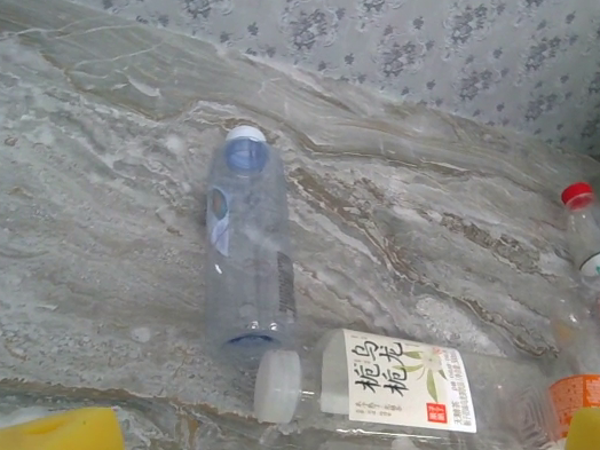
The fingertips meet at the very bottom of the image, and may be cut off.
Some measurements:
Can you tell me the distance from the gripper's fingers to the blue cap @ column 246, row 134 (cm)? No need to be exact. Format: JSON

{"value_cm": 29}

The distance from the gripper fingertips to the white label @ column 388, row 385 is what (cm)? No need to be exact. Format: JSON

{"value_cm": 17}

